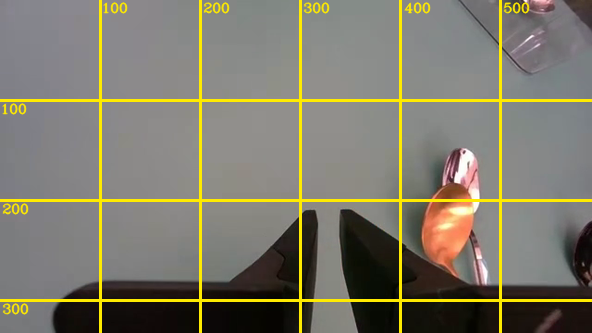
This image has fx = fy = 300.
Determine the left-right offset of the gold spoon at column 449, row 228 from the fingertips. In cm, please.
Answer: Around 7.9 cm right.
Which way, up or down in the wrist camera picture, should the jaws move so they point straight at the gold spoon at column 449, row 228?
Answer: Down, in the camera frame.
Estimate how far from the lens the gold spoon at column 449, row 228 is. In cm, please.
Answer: 17.7 cm, roughly.
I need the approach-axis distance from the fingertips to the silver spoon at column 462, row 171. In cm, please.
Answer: Around 9.6 cm forward.
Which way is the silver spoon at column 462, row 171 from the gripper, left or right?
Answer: Hmm, right.
